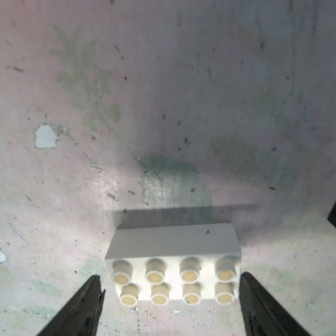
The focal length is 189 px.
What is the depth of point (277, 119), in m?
0.077
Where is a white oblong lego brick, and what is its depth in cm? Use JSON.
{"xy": [174, 262], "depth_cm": 8.8}
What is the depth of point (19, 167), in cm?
9.2
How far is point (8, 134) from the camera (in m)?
0.085
